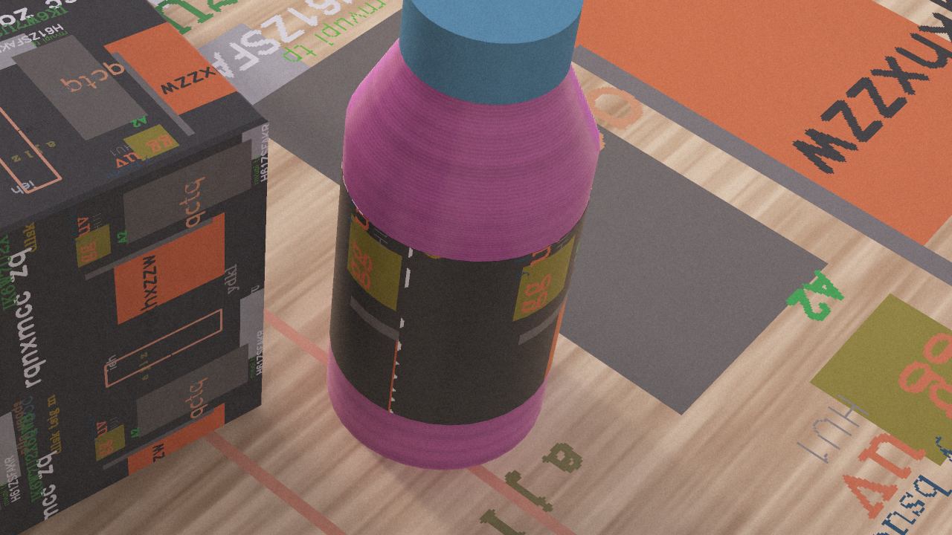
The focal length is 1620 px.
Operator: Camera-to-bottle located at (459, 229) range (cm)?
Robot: About 27.9 cm.
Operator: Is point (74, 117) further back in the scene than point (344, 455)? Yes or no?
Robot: No.
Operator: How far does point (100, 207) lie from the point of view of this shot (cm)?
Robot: About 26.4 cm.
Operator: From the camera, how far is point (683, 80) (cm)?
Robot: About 42.4 cm.
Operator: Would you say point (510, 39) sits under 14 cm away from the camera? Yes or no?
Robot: No.
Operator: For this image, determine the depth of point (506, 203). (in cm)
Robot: About 27.7 cm.
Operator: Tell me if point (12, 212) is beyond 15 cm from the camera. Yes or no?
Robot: Yes.
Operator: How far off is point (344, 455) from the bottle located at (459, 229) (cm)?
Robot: About 7.2 cm.
